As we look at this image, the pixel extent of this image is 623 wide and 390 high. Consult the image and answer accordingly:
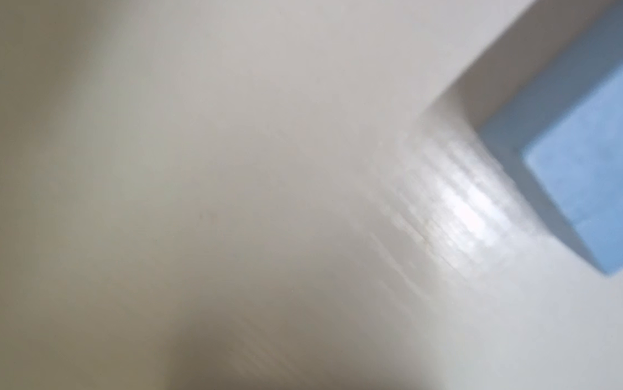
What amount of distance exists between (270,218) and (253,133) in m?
0.015

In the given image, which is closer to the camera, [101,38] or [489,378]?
[101,38]

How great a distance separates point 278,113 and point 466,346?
62 millimetres

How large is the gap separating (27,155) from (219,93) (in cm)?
3.7

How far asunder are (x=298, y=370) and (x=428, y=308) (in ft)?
0.105

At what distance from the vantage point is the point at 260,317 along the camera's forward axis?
77mm

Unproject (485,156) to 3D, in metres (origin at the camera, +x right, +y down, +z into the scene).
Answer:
(0.031, -0.006, 0.067)

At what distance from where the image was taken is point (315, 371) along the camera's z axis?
0.269 ft

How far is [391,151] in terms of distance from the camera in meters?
0.066

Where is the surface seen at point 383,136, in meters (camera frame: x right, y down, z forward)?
(0.012, -0.009, 0.066)

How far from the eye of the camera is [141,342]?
7.9 centimetres

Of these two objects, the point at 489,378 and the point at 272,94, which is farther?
the point at 489,378

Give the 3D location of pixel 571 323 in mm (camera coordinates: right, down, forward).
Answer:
(56, 26, 79)

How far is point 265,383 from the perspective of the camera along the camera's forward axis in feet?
0.273

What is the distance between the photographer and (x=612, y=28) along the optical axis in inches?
2.19

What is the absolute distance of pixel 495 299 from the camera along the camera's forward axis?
0.250 ft

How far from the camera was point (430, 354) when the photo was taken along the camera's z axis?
0.081 m

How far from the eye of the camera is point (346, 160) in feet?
0.219

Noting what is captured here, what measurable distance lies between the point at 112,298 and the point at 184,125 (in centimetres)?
3.9

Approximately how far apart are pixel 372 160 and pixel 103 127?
0.155 feet
